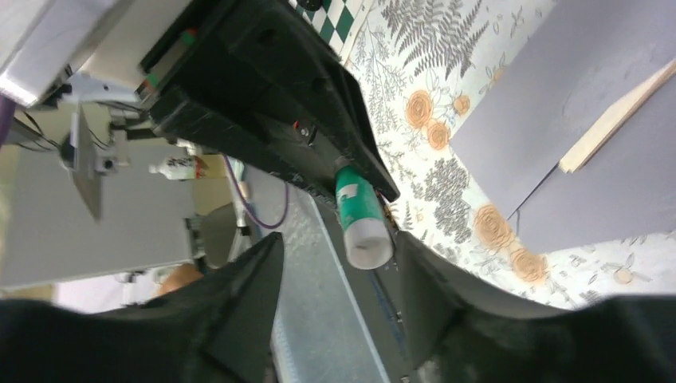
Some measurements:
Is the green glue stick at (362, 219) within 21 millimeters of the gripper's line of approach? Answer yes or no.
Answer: Yes
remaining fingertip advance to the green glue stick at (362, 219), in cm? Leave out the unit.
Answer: 0.8
